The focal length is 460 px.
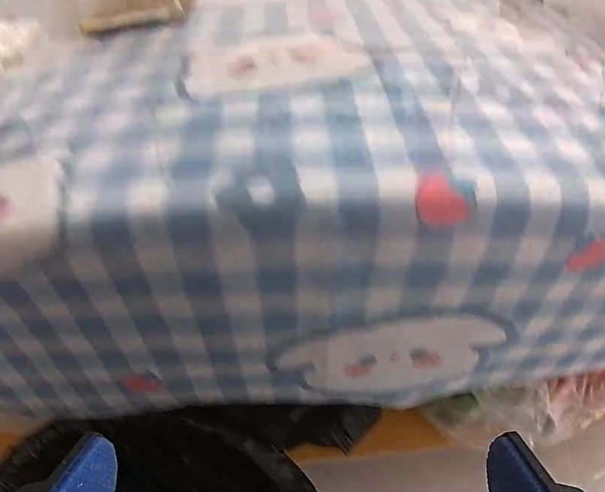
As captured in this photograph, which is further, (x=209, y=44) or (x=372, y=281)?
(x=209, y=44)

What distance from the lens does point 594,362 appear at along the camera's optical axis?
0.850 ft

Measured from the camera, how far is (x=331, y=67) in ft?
0.759

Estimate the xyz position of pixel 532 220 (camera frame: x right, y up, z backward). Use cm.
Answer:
(8.9, 1.2, -16.5)

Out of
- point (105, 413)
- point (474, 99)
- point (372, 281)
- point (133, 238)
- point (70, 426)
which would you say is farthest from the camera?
point (70, 426)

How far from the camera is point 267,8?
31.0 cm

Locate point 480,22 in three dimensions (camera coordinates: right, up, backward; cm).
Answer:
(13.1, 17.2, -30.2)

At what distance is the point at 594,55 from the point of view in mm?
283

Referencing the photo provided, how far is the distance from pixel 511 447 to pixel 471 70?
21.0 cm

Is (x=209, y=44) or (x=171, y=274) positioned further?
(x=209, y=44)

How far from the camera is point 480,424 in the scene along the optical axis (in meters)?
0.350

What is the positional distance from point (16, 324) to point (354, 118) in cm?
18.5

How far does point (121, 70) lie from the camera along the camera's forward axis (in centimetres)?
24.4

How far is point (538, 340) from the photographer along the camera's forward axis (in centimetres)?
23.1

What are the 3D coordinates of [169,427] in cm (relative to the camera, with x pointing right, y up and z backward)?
(-9.7, -12.9, -30.5)

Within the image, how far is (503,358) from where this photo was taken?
9.45 inches

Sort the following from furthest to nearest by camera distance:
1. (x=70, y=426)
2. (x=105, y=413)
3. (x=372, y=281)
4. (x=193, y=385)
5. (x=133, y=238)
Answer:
(x=70, y=426), (x=105, y=413), (x=193, y=385), (x=372, y=281), (x=133, y=238)

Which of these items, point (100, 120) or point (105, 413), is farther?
point (105, 413)

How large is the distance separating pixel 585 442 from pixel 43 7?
895 millimetres

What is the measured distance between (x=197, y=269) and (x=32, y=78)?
206 millimetres

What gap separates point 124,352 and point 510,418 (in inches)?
11.72

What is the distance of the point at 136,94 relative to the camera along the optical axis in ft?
0.719
